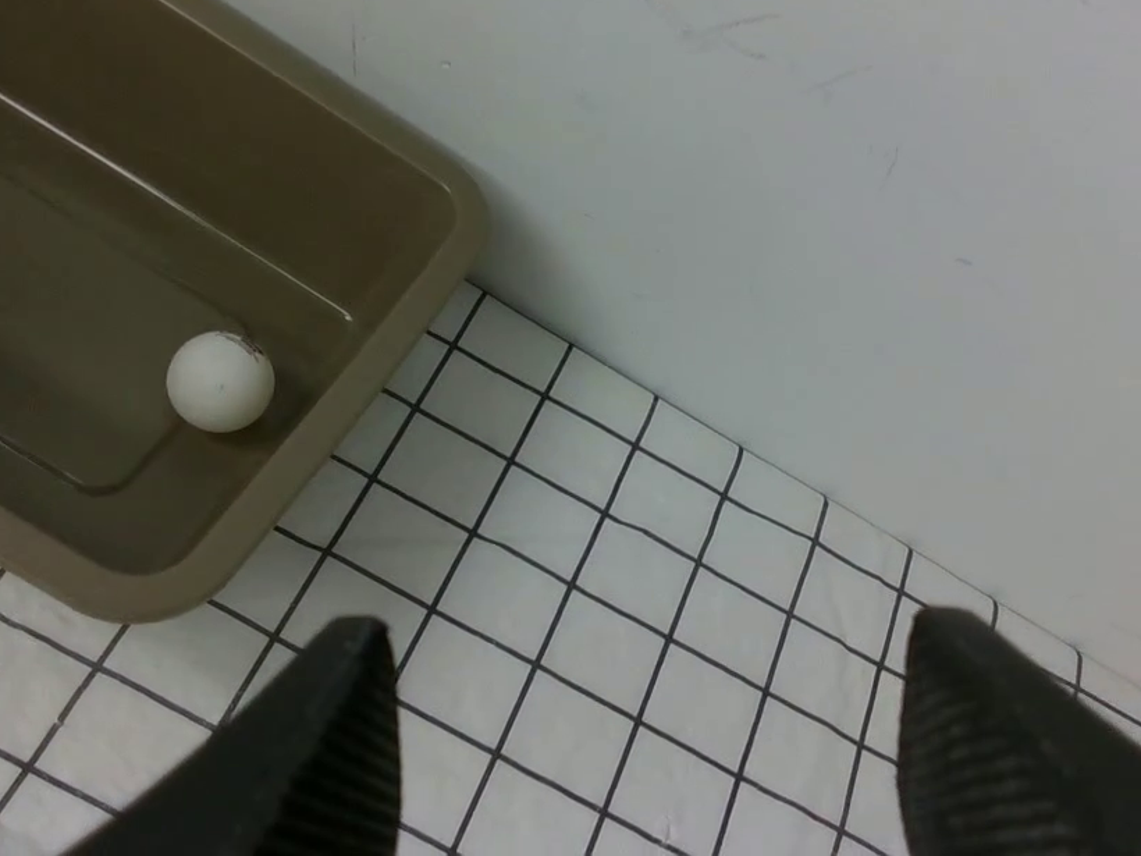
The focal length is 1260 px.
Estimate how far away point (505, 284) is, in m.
0.590
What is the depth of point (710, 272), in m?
0.530
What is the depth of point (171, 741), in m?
0.446
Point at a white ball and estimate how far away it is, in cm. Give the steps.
Pixel: (223, 373)
Opposite edges: (172, 359), (266, 405)
Apparent span = sqrt((266 - 172)^2 + (405 - 359)^2) = 105 px
True span: about 3.9 cm
Distance = focal length * true span / apparent span = 1260 * 3.9 / 105 = 46.8 cm
